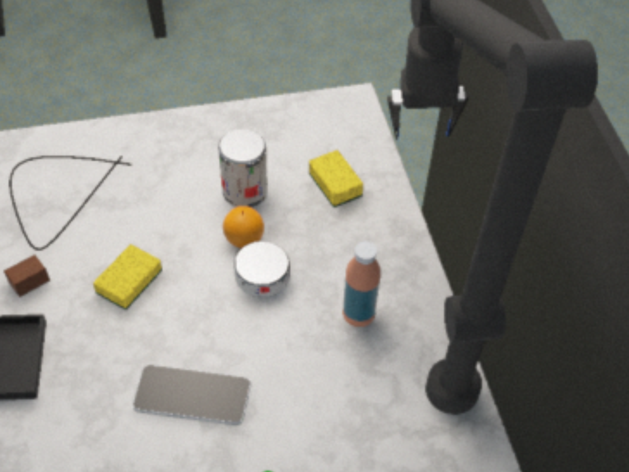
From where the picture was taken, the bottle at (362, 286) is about 129 centimeters away.
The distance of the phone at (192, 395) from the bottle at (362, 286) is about 28 centimeters.
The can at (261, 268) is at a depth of 140 centimeters.
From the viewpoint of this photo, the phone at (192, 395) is 129 centimeters away.
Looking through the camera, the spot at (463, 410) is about 128 centimeters away.
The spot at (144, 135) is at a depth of 161 centimeters.
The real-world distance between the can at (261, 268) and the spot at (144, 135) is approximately 37 centimeters.
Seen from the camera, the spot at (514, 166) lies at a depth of 91 centimeters.
